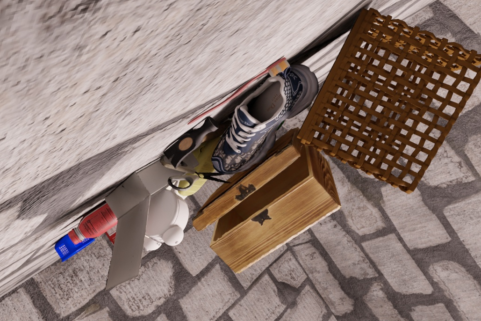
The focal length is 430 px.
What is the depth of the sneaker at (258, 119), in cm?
81.1
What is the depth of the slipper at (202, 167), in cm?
111.6
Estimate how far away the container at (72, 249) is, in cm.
126.8
